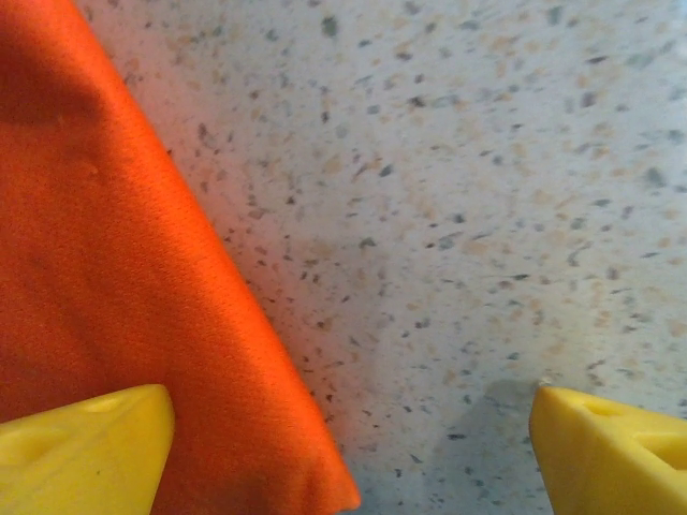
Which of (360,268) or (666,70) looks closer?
(666,70)

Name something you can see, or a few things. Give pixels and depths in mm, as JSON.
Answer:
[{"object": "orange cloth", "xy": [119, 269], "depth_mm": 99}]

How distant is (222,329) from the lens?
0.098 meters

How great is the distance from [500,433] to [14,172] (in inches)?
5.41

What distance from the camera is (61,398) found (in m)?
0.114

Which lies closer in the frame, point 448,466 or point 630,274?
point 630,274

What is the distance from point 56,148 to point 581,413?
124 millimetres

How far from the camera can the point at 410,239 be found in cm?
9.4

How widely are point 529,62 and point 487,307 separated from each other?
0.169ft

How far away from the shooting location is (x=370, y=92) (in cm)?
8.5

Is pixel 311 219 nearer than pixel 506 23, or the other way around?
pixel 506 23

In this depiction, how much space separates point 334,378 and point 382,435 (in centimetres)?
2.2

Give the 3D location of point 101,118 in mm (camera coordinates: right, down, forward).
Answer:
(-53, -30, 90)

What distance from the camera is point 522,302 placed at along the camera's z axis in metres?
0.094

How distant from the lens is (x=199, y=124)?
94mm

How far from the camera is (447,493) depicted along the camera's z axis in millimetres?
119

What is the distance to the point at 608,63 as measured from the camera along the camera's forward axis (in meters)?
0.075

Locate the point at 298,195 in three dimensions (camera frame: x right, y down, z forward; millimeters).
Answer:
(-10, -14, 96)
